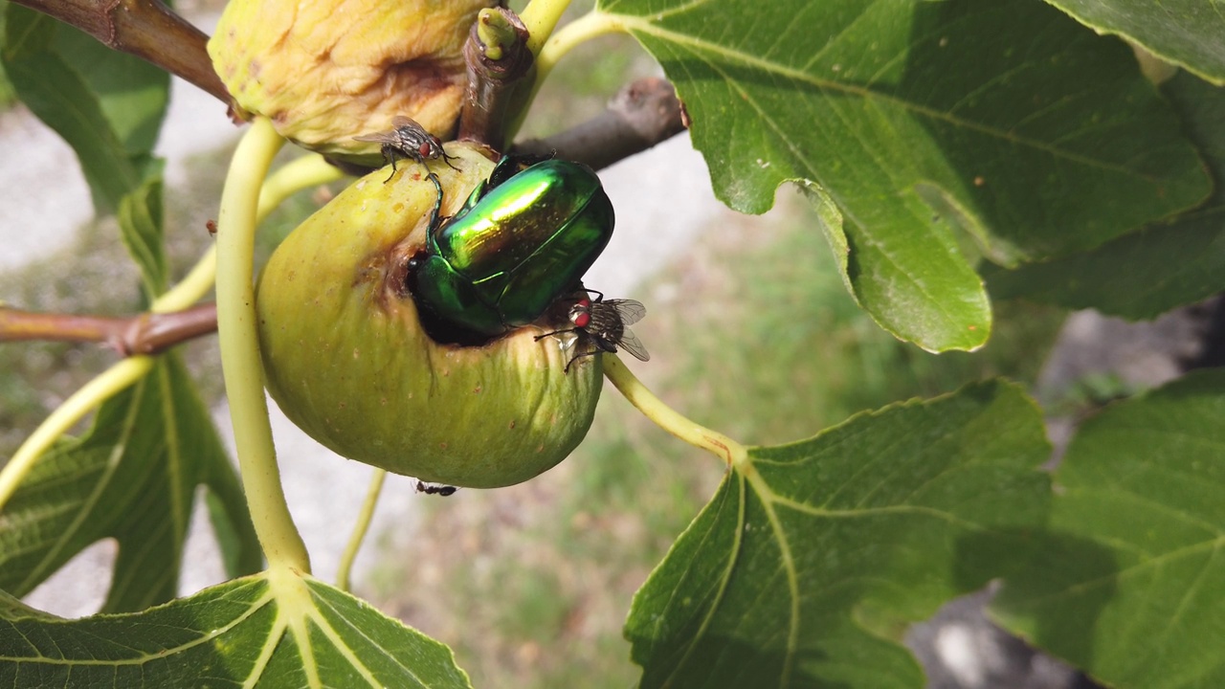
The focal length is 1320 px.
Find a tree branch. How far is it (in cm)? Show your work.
Position in the image: (617, 126)
Opposite edges: (516, 152), (680, 101)
Apparent size = √((680 - 516)² + (152 - 101)²) = 172 px
Actual size ≈ 1.8 cm
Distance from the camera = focal length × actual size / apparent size = 1320 × 1.8 / 172 = 13.8 cm
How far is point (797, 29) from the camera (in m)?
0.115
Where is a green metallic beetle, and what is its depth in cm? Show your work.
Position in the image: (512, 245)
Opposite edges: (424, 309), (598, 184)
Apparent size = √((598 - 424)² + (309 - 184)²) = 214 px
Actual size ≈ 1.7 cm
Distance from the camera = focal length × actual size / apparent size = 1320 × 1.7 / 214 = 10.5 cm
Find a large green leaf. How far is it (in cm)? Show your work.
Position in the image: (843, 545)
Opposite edges: (641, 663), (1041, 432)
Apparent size = √((1041 - 641)² + (663 - 432)²) = 462 px
Actual size ≈ 4.5 cm
Distance from the camera = focal length × actual size / apparent size = 1320 × 4.5 / 462 = 12.9 cm
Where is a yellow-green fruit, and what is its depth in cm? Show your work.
Position in the image: (390, 358)
Opposite edges: (291, 235), (541, 471)
Apparent size = √((541 - 291)² + (471 - 235)²) = 344 px
Actual size ≈ 2.7 cm
Distance from the camera = focal length × actual size / apparent size = 1320 × 2.7 / 344 = 10.4 cm
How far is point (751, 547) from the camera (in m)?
0.124
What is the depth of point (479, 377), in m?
0.104
